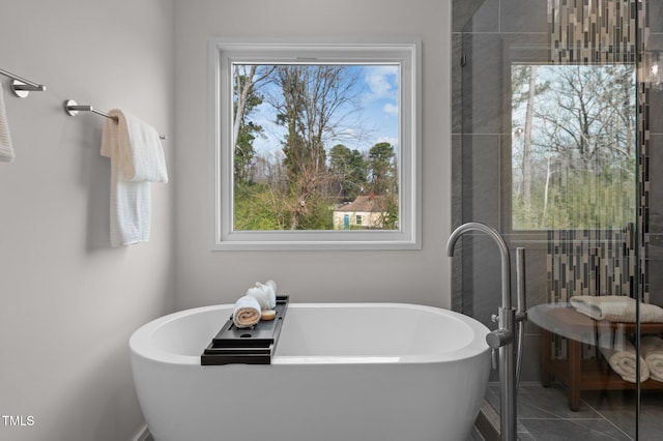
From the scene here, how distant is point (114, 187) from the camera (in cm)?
153

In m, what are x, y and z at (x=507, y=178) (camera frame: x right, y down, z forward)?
(0.80, -0.19, 1.82)

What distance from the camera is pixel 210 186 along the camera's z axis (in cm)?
237

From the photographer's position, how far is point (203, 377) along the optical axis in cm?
138

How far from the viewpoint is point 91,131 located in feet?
4.98

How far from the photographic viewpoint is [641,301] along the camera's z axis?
116 cm

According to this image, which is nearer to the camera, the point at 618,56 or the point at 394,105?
the point at 618,56

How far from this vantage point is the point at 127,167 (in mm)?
1530

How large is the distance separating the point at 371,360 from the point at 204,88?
6.01ft

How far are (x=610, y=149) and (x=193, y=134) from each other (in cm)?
205

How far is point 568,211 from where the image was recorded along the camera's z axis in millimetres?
1403

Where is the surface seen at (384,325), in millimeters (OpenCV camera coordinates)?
(287, 565, 2145)

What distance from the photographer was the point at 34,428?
1.23 meters

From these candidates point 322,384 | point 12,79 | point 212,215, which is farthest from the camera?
point 212,215

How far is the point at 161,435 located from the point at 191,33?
6.87 feet

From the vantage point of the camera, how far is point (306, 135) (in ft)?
8.28

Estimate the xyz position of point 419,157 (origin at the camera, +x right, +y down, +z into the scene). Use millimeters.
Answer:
(522, -374, 2379)

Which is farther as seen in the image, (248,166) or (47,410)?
(248,166)

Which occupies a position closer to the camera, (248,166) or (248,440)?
(248,440)

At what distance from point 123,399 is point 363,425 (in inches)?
44.4

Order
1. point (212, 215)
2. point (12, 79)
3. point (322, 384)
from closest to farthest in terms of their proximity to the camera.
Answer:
point (12, 79), point (322, 384), point (212, 215)

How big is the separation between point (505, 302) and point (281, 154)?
1654 millimetres

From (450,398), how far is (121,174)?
1.47 meters
